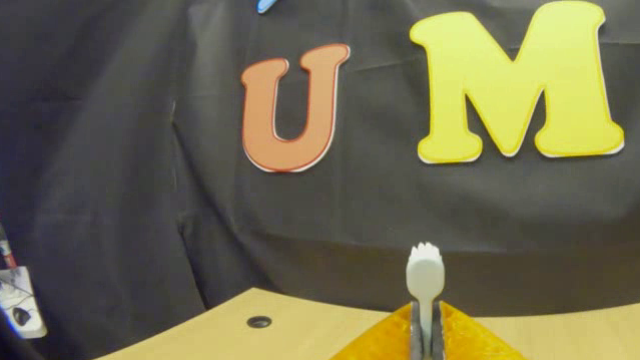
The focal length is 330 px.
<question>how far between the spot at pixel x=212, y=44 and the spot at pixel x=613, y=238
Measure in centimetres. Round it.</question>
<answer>about 118 cm</answer>
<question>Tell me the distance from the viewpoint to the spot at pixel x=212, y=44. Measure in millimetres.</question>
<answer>about 915 mm</answer>
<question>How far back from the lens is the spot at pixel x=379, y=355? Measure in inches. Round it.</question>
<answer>about 4 in</answer>
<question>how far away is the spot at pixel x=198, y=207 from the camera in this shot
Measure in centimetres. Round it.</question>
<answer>about 95 cm</answer>
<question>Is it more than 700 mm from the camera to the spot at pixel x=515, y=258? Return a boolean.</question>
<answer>false</answer>
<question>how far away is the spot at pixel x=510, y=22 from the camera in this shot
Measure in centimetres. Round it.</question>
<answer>about 44 cm</answer>
